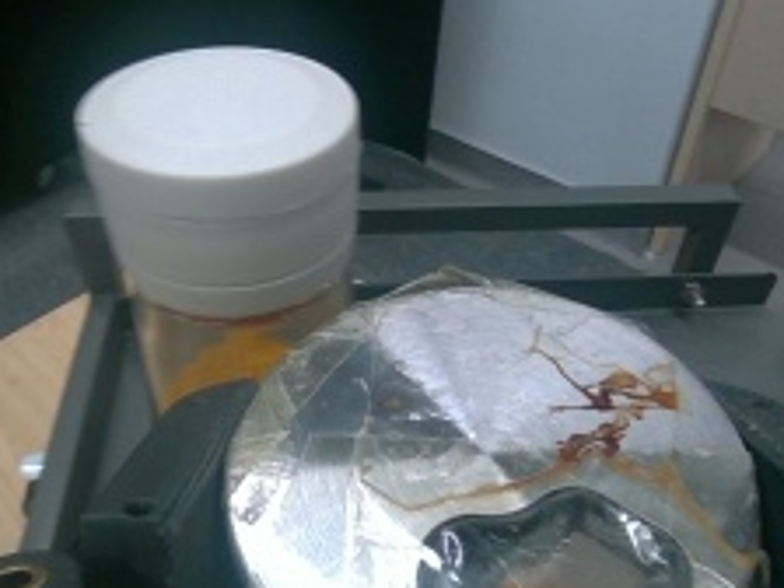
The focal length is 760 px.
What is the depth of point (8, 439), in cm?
43.4
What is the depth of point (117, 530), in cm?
6.9
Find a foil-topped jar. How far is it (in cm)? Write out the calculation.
Position in the image: (495, 488)
Opposite edges: (232, 535), (757, 535)
Size in pixels = 757 − 232 = 525 px
True size ≈ 5.1 cm
Depth = focal length × true size / size in pixels = 760 × 5.1 / 525 = 7.4 cm
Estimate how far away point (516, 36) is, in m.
1.668
